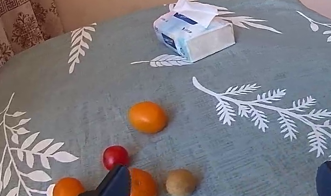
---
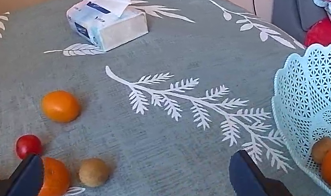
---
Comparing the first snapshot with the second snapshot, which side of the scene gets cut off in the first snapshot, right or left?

right

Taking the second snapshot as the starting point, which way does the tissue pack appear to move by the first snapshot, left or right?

right

